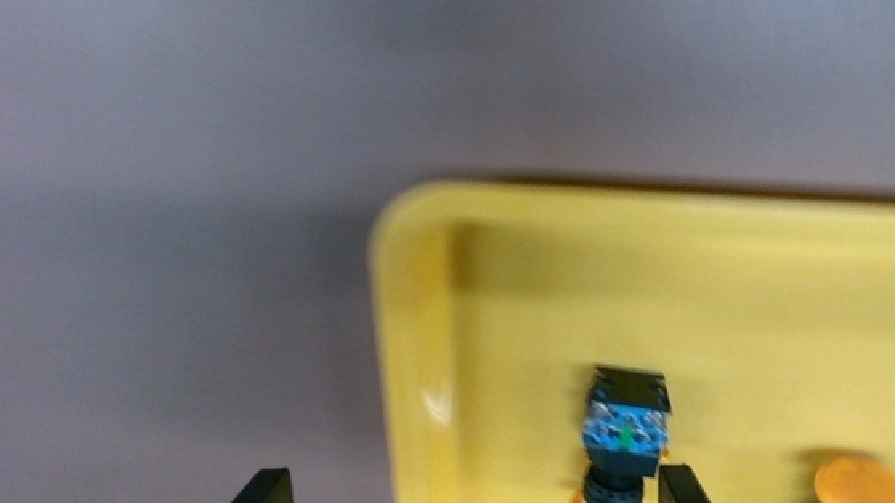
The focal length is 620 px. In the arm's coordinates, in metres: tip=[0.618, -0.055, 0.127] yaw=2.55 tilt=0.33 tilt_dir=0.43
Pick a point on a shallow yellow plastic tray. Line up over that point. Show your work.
Shallow yellow plastic tray: at (814, 329)
Going straight down, the gripper lands at: (539, 273)
Error right in the picture ≈ 0.123 m
Error up in the picture ≈ -0.020 m
Picture right, in the arm's axes = (cos(yaw), sin(yaw)) = (cos(2.55), sin(2.55)) = (-0.830, 0.558)
Picture up, in the arm's axes = (-sin(yaw), cos(yaw)) = (-0.558, -0.830)
Move = error right × picture right + error up × picture up = 0.123 × (-0.830, 0.558) + (-0.020) × (-0.558, -0.830) = (-0.091, 0.085) m
Target = tip + move = (0.618, -0.055) + (-0.091, 0.085) = (0.527, 0.030) m
Distance to move = √((-0.091)² + 0.085²) = 0.125 m
Already lined up (within 0.02 m)? 0.125 ≥ 0.02, so no
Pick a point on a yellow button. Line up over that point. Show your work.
Yellow button: at (863, 495)
Going straight down, the gripper lands at: (539, 273)
Error right in the picture ≈ 0.149 m
Error up in the picture ≈ -0.089 m
Picture right, in the arm's axes = (cos(yaw), sin(yaw)) = (cos(2.55), sin(2.55)) = (-0.830, 0.558)
Picture up, in the arm's axes = (-sin(yaw), cos(yaw)) = (-0.558, -0.830)
Move = error right × picture right + error up × picture up = 0.149 × (-0.830, 0.558) + (-0.089) × (-0.558, -0.830) = (-0.074, 0.157) m
Target = tip + move = (0.618, -0.055) + (-0.074, 0.157) = (0.544, 0.102) m
Distance to move = √((-0.074)² + 0.157²) = 0.174 m
Already lined up (within 0.02 m)? 0.174 ≥ 0.02, so no
